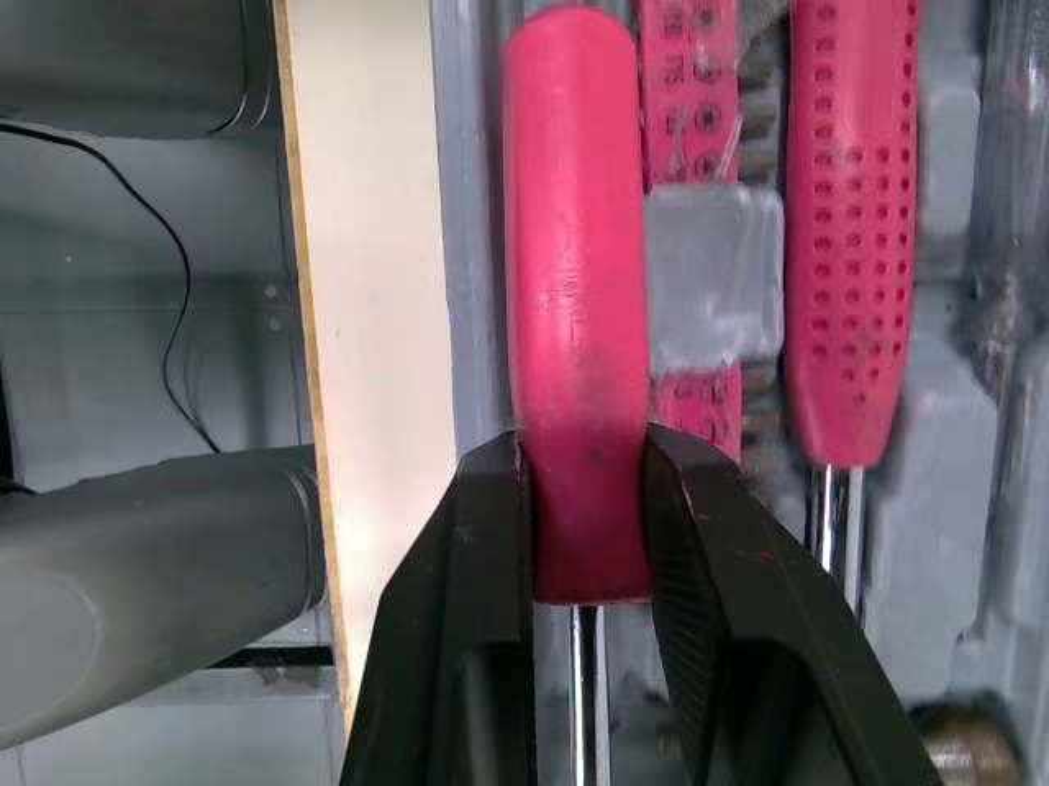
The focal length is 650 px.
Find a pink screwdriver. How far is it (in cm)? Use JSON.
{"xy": [854, 48], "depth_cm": 10.6}
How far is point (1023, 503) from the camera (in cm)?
12.1
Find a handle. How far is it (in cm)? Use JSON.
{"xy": [569, 81], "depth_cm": 8.8}
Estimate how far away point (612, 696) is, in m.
0.134
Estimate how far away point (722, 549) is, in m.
0.065
